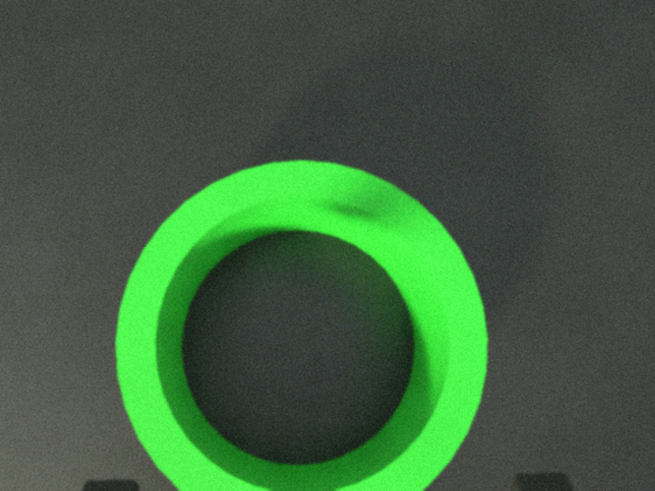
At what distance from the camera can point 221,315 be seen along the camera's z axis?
0.225m

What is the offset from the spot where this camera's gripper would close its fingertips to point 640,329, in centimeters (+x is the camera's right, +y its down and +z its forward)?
(10.5, -1.7, 10.6)

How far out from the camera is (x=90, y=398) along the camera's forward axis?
0.218 metres

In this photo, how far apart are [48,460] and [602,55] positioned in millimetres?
232

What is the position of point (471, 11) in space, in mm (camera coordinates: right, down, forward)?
(51, -84, 249)

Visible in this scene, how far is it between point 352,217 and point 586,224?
9.1 cm

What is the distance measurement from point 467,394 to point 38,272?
0.141 meters

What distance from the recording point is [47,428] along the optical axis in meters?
0.216

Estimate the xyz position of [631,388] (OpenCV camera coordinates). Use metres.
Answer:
(0.100, 0.047, 0.230)

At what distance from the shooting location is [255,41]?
242mm

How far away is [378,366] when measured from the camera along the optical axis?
0.226 meters

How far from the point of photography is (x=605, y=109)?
0.246 meters

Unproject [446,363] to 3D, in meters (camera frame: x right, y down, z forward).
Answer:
(0.031, 0.031, 0.182)

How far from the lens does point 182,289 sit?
7.90 inches

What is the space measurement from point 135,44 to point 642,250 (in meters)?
0.188

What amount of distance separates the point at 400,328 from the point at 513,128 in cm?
8.0

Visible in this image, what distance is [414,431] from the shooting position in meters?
0.184

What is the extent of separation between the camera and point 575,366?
0.756 feet

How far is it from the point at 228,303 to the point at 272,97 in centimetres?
7.2
